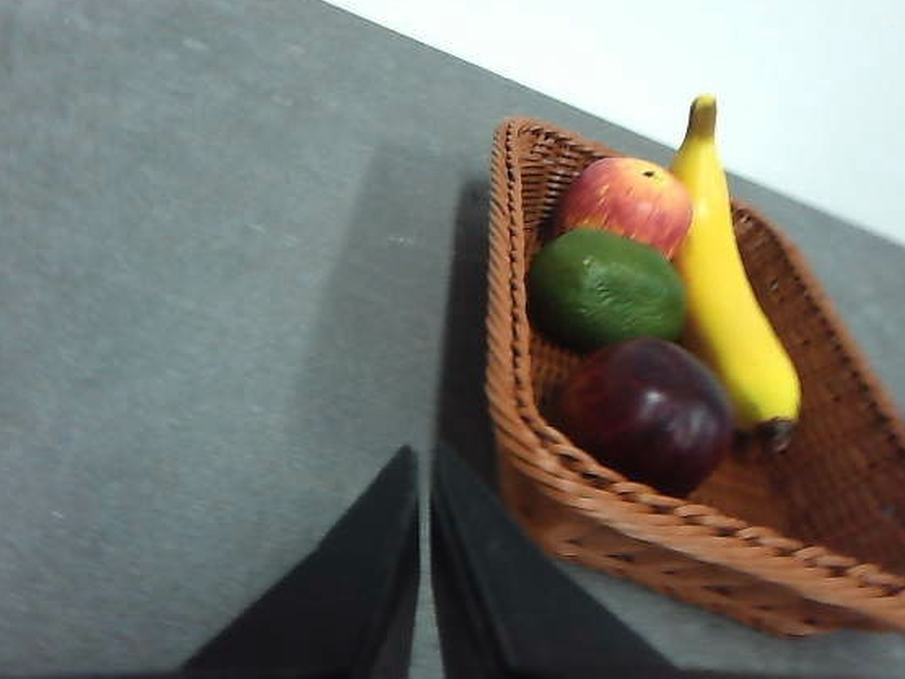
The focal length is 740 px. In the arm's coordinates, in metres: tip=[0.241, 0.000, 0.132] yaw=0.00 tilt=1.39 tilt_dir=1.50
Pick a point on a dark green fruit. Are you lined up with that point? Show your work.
Dark green fruit: at (606, 285)
Where the gripper would land, going straight down: below the picture
Error right in the picture ≈ 0.105 m
Error up in the picture ≈ 0.194 m
Picture right, in the arm's axes = (cos(yaw), sin(yaw)) = (cos(0.00), sin(0.00)) = (1.000, 0.000)
Picture up, in the arm's axes = (-sin(yaw), cos(yaw)) = (0.000, 1.000)
Move = error right × picture right + error up × picture up = 0.105 × (1.000, 0.000) + 0.194 × (0.000, 1.000) = (0.105, 0.194) m
Target = tip + move = (0.241, 0.000) + (0.105, 0.194) = (0.346, 0.194) m
Distance to move = √(0.105² + 0.194²) = 0.221 m
Lined up (within 0.02 m)? 0.221 ≥ 0.02, so no
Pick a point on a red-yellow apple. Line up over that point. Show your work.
Red-yellow apple: at (625, 201)
Where the gripper would land, going straight down: below the picture
Error right in the picture ≈ 0.121 m
Error up in the picture ≈ 0.259 m
Picture right, in the arm's axes = (cos(yaw), sin(yaw)) = (cos(0.00), sin(0.00)) = (1.000, 0.000)
Picture up, in the arm's axes = (-sin(yaw), cos(yaw)) = (0.000, 1.000)
Move = error right × picture right + error up × picture up = 0.121 × (1.000, 0.000) + 0.259 × (0.000, 1.000) = (0.121, 0.259) m
Target = tip + move = (0.241, 0.000) + (0.121, 0.259) = (0.362, 0.259) m
Distance to move = √(0.121² + 0.259²) = 0.286 m
Lined up to begin with (within 0.02 m)? 0.286 ≥ 0.02, so no
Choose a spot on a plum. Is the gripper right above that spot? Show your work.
Plum: at (645, 412)
Where the gripper would land, going straight down: below the picture
Error right in the picture ≈ 0.103 m
Error up in the picture ≈ 0.113 m
Picture right, in the arm's axes = (cos(yaw), sin(yaw)) = (cos(0.00), sin(0.00)) = (1.000, 0.000)
Picture up, in the arm's axes = (-sin(yaw), cos(yaw)) = (0.000, 1.000)
Move = error right × picture right + error up × picture up = 0.103 × (1.000, 0.000) + 0.113 × (0.000, 1.000) = (0.103, 0.113) m
Target = tip + move = (0.241, 0.000) + (0.103, 0.113) = (0.344, 0.113) m
Distance to move = √(0.103² + 0.113²) = 0.153 m
Lined up (within 0.02 m)? 0.153 ≥ 0.02, so no
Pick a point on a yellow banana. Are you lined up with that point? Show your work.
Yellow banana: at (728, 297)
Where the gripper would land, going straight down: below the picture
Error right in the picture ≈ 0.184 m
Error up in the picture ≈ 0.231 m
Picture right, in the arm's axes = (cos(yaw), sin(yaw)) = (cos(0.00), sin(0.00)) = (1.000, 0.000)
Picture up, in the arm's axes = (-sin(yaw), cos(yaw)) = (0.000, 1.000)
Move = error right × picture right + error up × picture up = 0.184 × (1.000, 0.000) + 0.231 × (0.000, 1.000) = (0.184, 0.231) m
Target = tip + move = (0.241, 0.000) + (0.184, 0.231) = (0.425, 0.231) m
Distance to move = √(0.184² + 0.231²) = 0.295 m
Lined up (within 0.02 m)? 0.295 ≥ 0.02, so no
